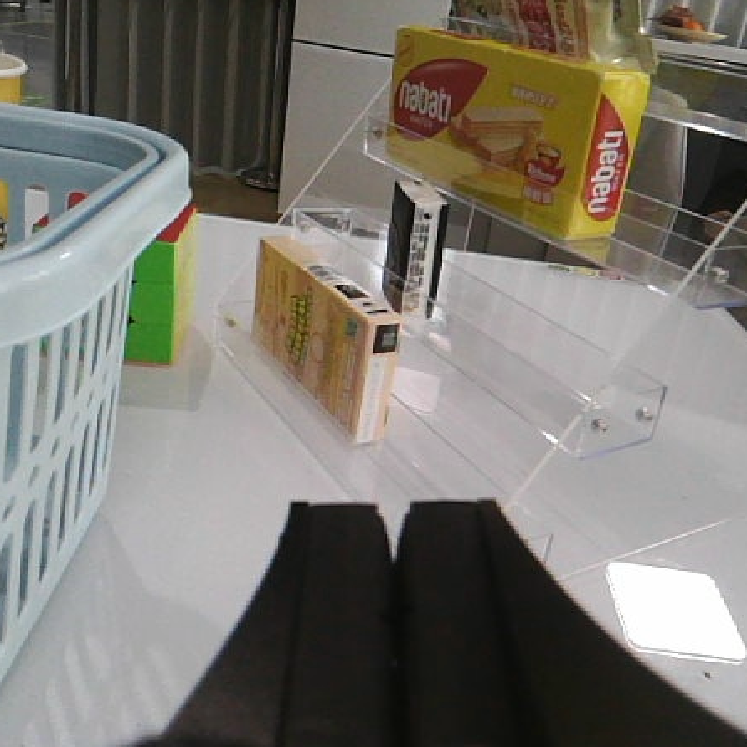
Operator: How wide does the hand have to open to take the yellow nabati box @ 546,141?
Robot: 9.1 cm
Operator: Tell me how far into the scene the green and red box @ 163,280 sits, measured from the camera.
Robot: 53.8 cm
